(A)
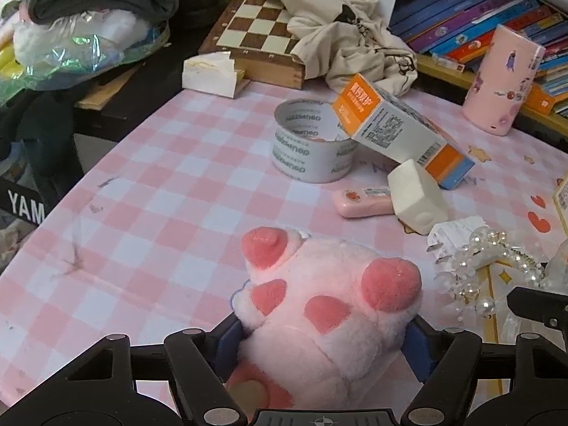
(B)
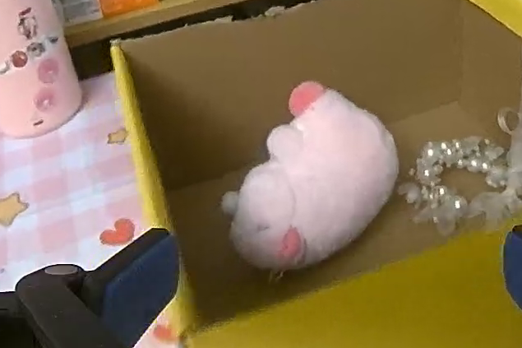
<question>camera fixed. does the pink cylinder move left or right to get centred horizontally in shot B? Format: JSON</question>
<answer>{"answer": "right"}</answer>
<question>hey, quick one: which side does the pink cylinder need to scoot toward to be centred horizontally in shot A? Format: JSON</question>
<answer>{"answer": "left"}</answer>
